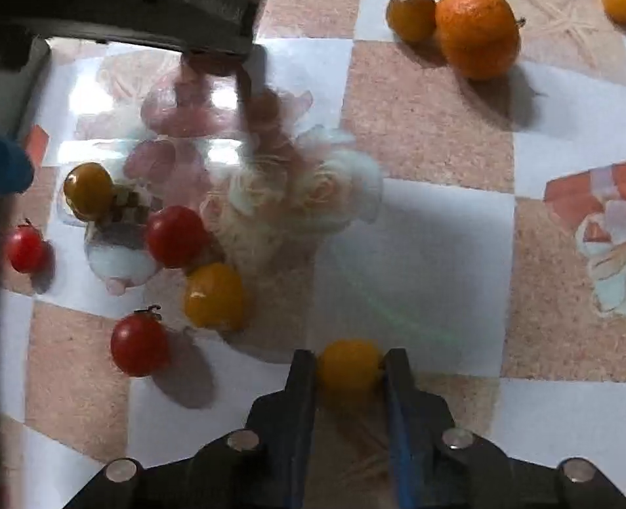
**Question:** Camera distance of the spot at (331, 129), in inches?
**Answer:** around 6.0in

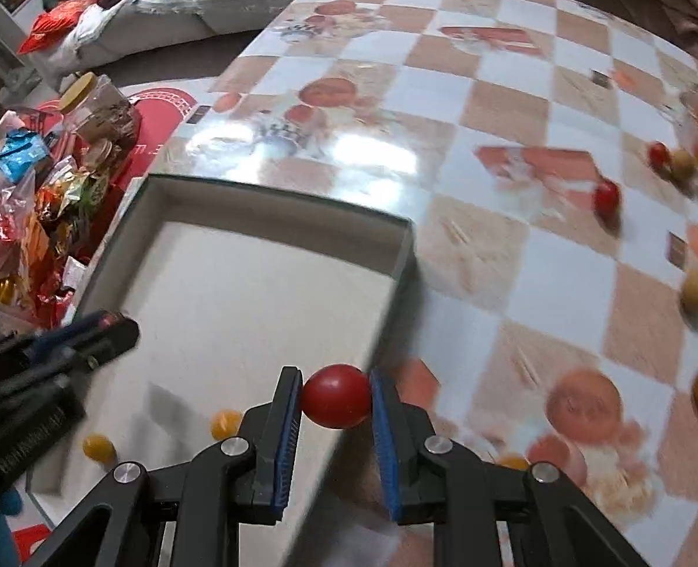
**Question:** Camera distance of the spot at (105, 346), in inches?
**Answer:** around 5.7in

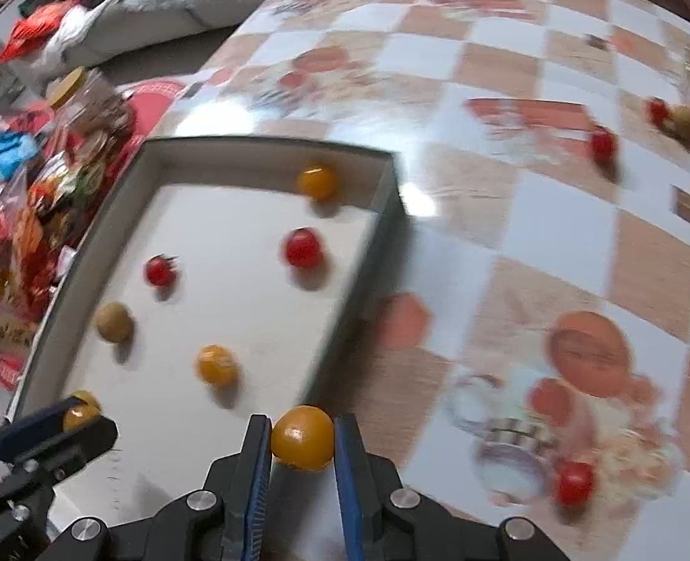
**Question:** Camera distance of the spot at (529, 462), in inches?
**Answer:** around 6.0in

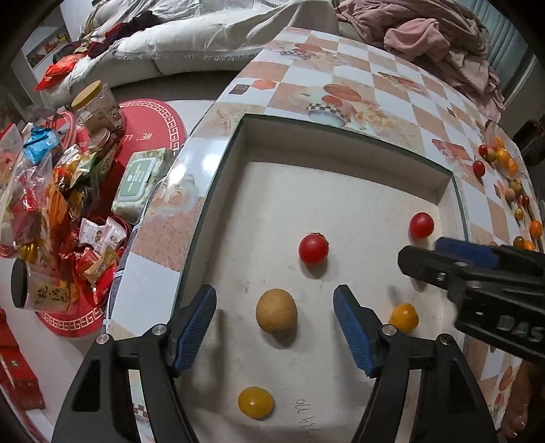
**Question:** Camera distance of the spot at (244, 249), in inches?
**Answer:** around 5.8in

